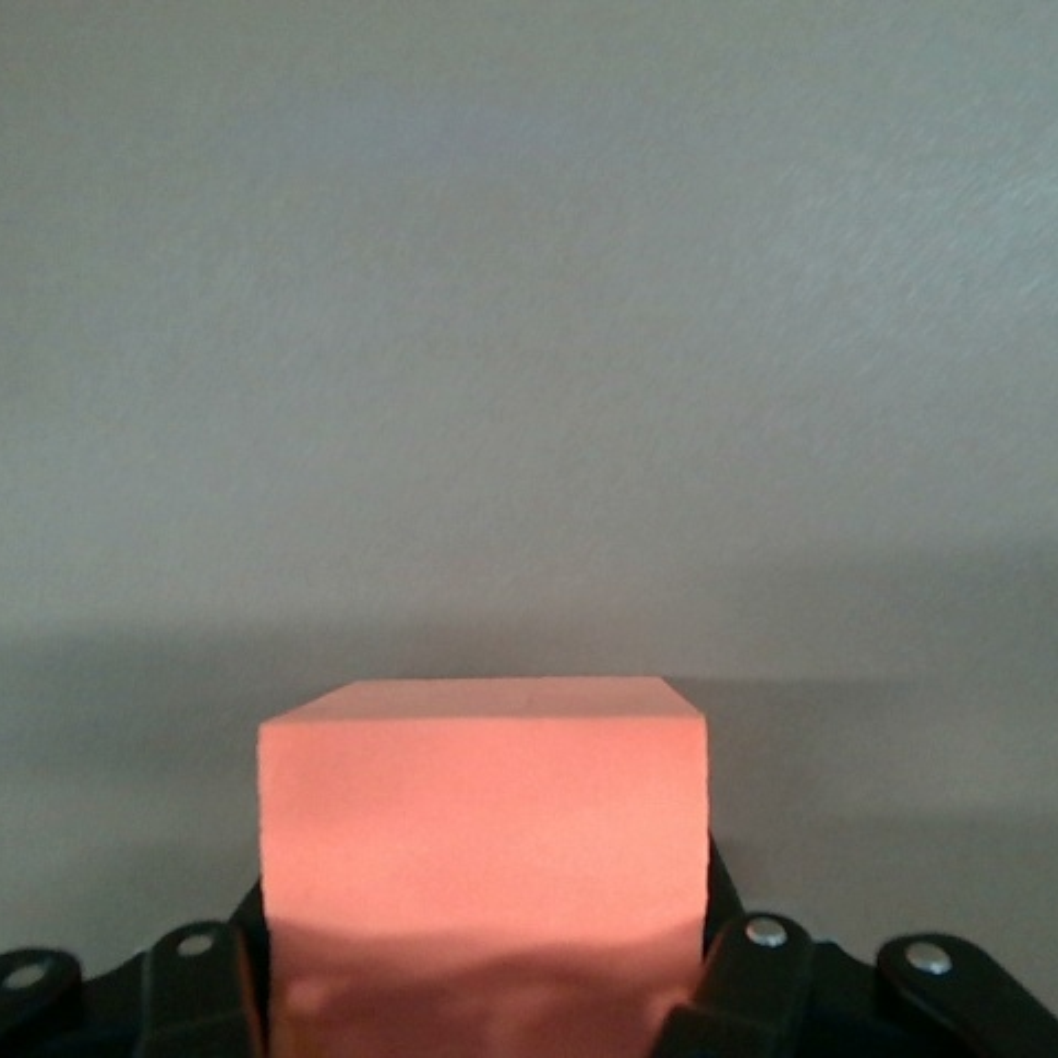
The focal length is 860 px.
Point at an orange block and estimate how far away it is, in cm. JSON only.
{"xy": [483, 847], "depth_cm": 11.7}
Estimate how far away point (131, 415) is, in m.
0.173
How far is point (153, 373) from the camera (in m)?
0.172
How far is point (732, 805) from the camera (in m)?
0.171
